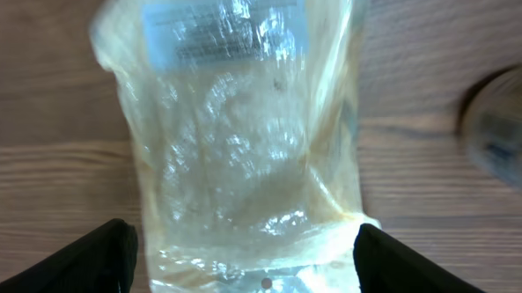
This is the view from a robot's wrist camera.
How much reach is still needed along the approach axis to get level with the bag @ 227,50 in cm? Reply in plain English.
6.8 cm along the approach axis.
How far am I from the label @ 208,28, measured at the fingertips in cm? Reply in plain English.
About 9.2 cm from the label @ 208,28.
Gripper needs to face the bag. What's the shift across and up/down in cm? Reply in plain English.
0.6 cm left and 4.9 cm up should do it.
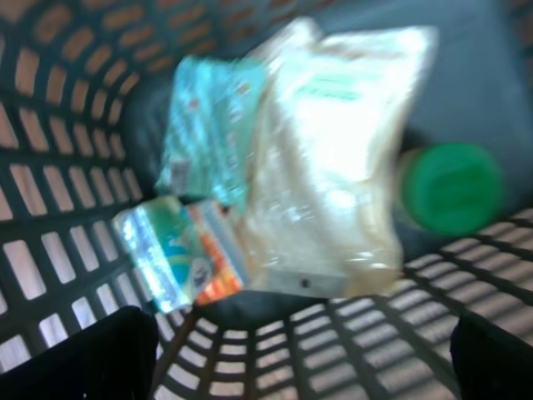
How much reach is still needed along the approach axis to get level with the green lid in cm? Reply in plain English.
15.5 cm along the approach axis.
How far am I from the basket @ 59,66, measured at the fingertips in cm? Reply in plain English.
About 19.9 cm from the basket.
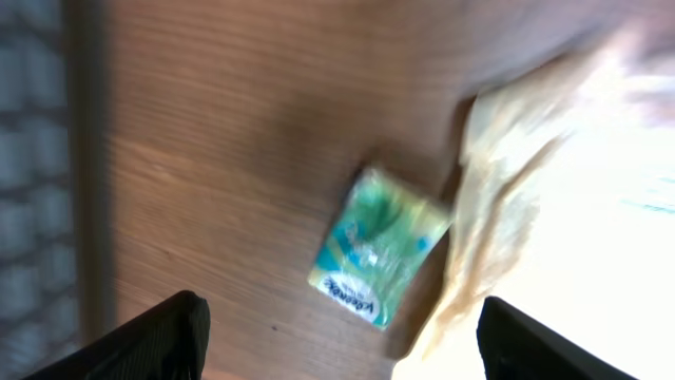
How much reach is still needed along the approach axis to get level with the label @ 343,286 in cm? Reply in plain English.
6.9 cm along the approach axis.
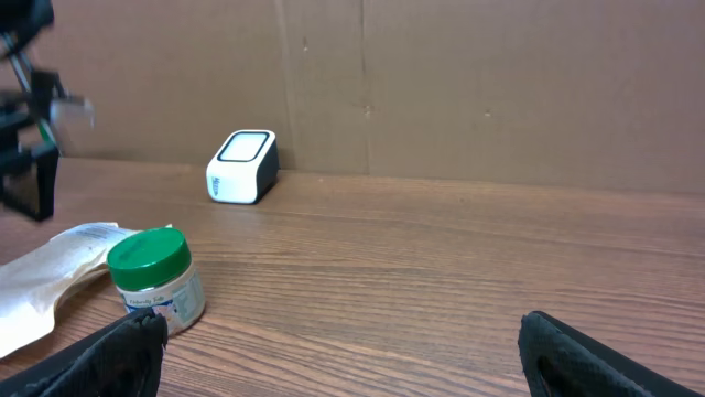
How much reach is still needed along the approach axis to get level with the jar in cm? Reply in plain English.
17.4 cm along the approach axis.
